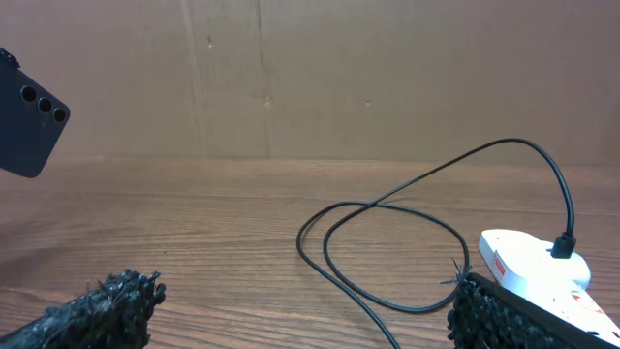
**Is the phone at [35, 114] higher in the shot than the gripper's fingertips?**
yep

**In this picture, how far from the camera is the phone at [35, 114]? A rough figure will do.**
about 0.27 m

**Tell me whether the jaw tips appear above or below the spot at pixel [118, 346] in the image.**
above

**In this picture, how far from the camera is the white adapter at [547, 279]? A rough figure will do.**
about 0.27 m

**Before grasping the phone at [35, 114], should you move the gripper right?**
nope

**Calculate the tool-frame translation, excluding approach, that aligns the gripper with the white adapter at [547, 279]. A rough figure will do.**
right: 0.21 m and down: 0.12 m

